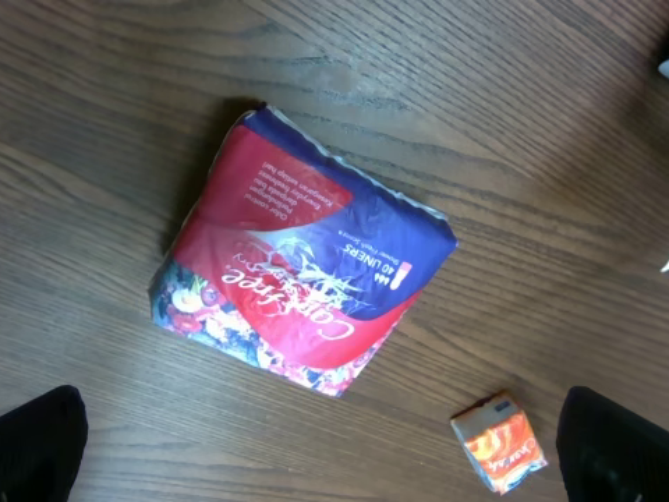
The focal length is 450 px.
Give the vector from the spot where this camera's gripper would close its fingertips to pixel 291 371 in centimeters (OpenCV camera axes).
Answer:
(-1.9, 3.4, 16.0)

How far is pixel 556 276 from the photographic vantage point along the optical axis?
0.33 m

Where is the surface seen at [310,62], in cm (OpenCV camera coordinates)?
(-1.4, -10.4, 24.8)

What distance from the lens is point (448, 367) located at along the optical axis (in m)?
0.35

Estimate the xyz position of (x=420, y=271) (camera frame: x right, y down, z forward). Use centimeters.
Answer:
(4.5, 1.1, 24.0)

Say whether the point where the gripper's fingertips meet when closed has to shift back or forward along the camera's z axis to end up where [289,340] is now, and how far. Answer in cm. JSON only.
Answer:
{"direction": "forward", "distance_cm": 14.8}

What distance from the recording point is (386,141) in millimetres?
273

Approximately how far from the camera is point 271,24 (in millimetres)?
238

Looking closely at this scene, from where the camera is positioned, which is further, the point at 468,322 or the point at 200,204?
the point at 468,322

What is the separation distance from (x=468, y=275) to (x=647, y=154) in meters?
0.14

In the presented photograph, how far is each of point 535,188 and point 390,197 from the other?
0.12 m

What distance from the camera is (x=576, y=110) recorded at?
0.29 m

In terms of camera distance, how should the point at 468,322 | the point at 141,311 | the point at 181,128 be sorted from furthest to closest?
the point at 468,322, the point at 141,311, the point at 181,128

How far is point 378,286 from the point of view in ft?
0.77

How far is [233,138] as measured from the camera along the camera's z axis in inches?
8.28

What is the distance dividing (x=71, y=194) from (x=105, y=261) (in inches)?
1.74

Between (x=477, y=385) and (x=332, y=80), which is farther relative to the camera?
(x=477, y=385)

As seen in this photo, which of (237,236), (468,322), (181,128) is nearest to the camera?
(237,236)

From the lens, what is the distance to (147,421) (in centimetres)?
32.2

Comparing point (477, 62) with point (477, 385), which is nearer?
point (477, 62)

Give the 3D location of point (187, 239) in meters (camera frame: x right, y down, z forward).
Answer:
(-0.073, -0.006, 0.223)

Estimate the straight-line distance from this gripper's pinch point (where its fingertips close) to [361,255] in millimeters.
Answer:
138

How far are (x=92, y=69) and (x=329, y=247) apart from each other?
0.509 feet

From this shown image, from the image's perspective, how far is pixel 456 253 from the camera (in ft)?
1.02

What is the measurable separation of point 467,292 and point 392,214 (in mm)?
127

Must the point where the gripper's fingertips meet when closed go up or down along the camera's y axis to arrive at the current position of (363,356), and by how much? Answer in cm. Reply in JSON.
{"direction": "down", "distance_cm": 2.7}

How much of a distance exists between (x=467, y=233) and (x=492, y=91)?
9.0 centimetres
